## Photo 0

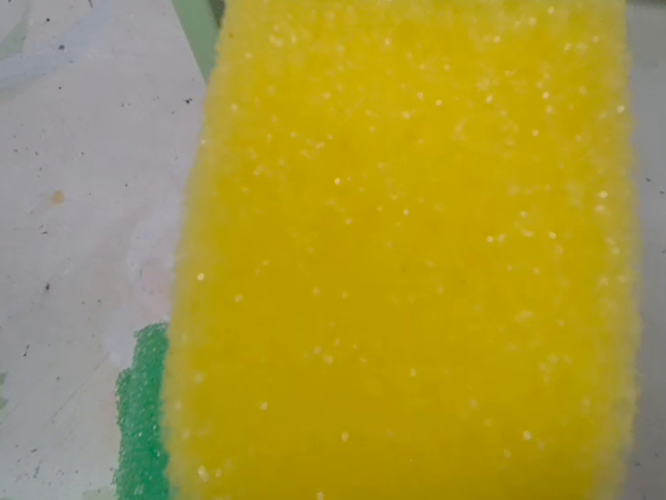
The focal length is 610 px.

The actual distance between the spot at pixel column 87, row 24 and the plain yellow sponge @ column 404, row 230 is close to 283 mm.
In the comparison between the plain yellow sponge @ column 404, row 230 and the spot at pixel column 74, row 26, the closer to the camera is the plain yellow sponge @ column 404, row 230.
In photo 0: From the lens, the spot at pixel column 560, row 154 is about 89 mm away.
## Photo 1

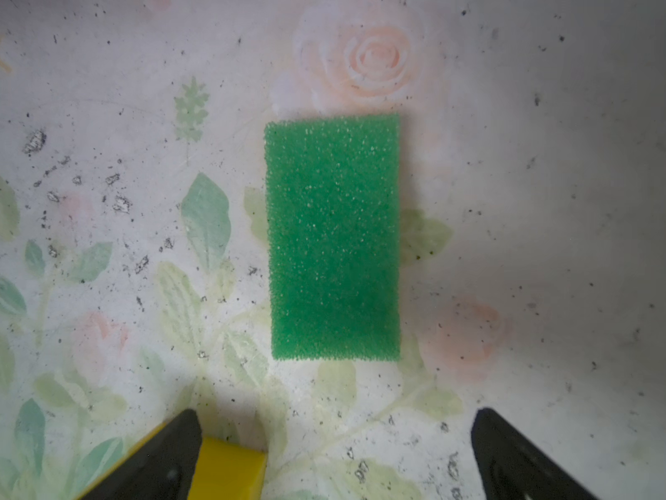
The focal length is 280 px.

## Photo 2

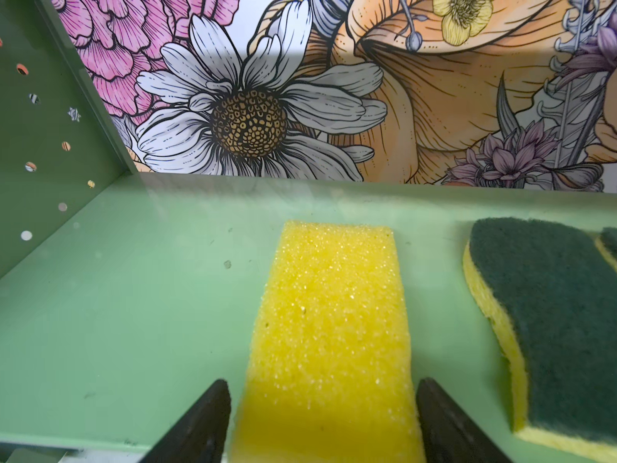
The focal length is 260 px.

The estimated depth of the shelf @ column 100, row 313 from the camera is 147 mm.
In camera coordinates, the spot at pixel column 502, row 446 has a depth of 95 mm.
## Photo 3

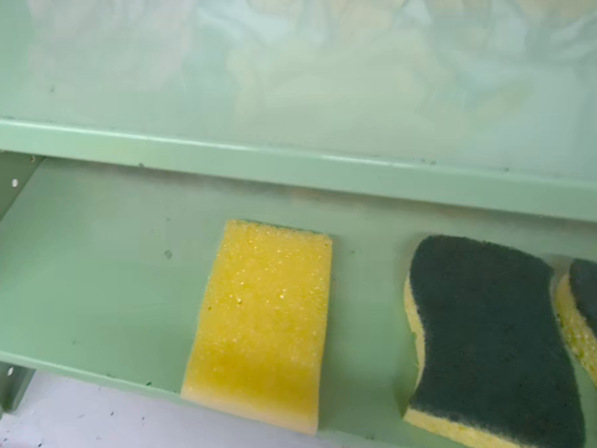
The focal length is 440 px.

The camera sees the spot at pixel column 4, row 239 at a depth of 274 mm.
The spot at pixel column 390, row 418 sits 242 mm from the camera.
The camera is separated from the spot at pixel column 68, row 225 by 293 mm.
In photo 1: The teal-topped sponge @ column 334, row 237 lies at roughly 142 mm from the camera.
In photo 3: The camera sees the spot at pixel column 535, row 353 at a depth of 253 mm.
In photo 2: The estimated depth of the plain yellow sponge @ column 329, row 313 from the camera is 115 mm.
